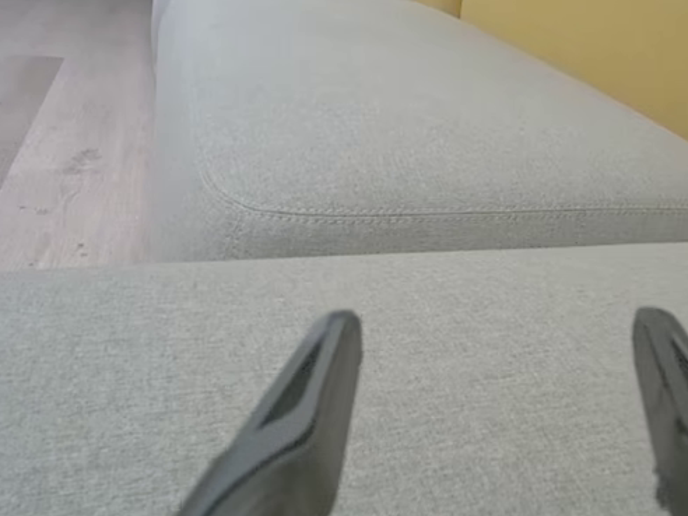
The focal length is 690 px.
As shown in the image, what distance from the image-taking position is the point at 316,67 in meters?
0.734

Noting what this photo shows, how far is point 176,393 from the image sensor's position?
23.6cm

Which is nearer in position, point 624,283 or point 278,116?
point 624,283

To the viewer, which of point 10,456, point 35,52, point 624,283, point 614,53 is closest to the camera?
point 10,456

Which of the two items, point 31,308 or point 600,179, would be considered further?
point 600,179

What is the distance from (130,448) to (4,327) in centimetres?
9.5

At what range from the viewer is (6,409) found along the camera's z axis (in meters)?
0.230

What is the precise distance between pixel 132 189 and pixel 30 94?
2.104 ft

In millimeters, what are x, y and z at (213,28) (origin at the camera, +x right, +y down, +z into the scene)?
(-164, -298, 952)

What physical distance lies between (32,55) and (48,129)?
0.665 meters

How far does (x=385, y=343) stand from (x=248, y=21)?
78.4 cm

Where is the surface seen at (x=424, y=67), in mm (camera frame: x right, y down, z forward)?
(90, -213, 772)

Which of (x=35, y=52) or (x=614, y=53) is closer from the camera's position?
(x=614, y=53)

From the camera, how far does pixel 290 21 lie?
0.955 metres

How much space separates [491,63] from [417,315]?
0.664 metres

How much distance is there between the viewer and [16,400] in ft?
0.766

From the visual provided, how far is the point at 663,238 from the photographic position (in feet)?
1.827

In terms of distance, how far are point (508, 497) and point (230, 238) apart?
0.341m

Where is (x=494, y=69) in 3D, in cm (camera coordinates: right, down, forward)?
(18.4, -23.4, 83.5)

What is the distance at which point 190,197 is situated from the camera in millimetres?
549

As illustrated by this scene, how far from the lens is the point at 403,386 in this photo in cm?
23.8

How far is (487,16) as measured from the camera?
1.361 m

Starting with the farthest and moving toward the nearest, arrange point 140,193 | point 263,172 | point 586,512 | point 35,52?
point 35,52, point 140,193, point 263,172, point 586,512
